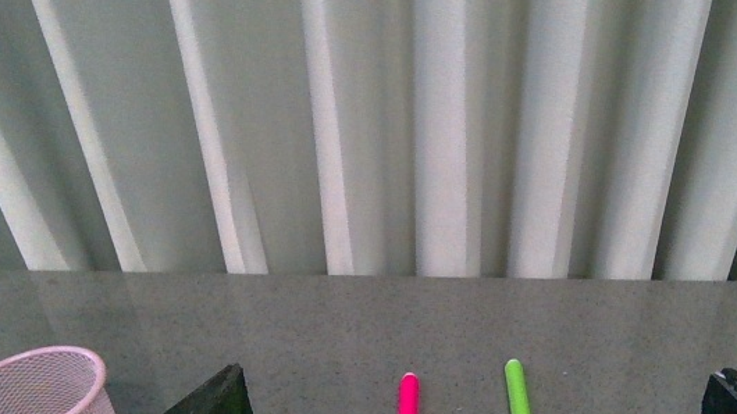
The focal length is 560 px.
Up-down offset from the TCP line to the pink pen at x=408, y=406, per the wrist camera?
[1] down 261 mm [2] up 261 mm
[1] down 261 mm
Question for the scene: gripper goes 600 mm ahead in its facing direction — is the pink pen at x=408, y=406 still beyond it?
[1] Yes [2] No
[2] No
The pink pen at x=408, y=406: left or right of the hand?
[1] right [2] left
[2] left
